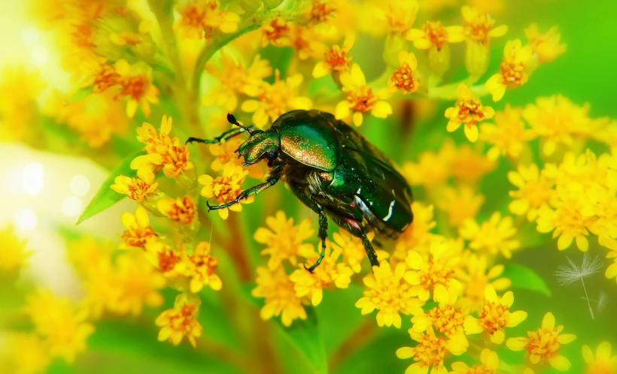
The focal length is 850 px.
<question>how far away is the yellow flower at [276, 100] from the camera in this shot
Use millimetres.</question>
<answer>82 mm.</answer>
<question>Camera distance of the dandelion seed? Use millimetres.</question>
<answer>81 mm.</answer>
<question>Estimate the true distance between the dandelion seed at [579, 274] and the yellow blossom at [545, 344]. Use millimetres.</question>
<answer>9 mm.</answer>
